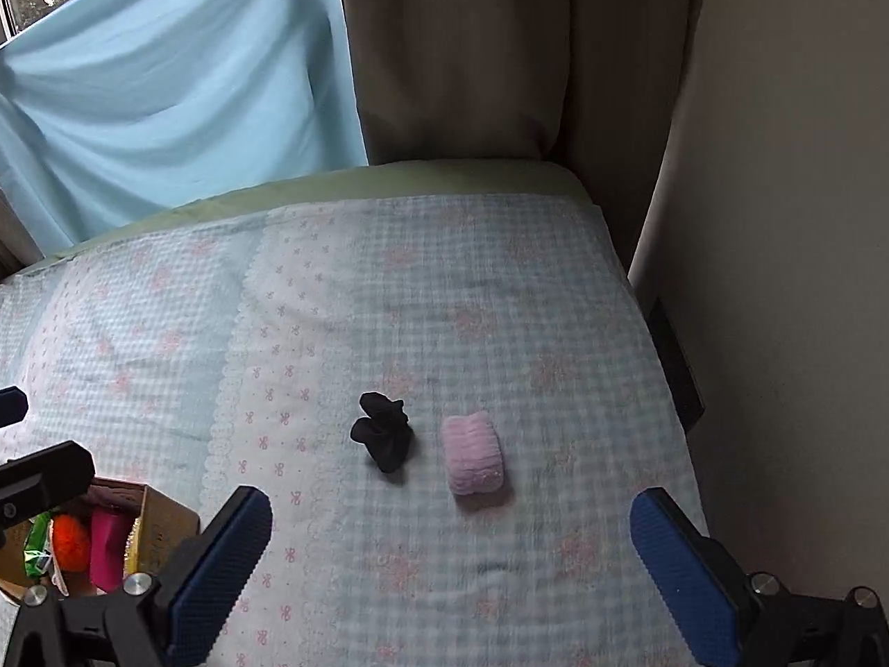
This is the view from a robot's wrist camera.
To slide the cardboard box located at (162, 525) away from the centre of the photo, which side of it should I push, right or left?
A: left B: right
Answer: B
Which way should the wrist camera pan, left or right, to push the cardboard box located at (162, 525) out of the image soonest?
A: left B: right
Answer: B
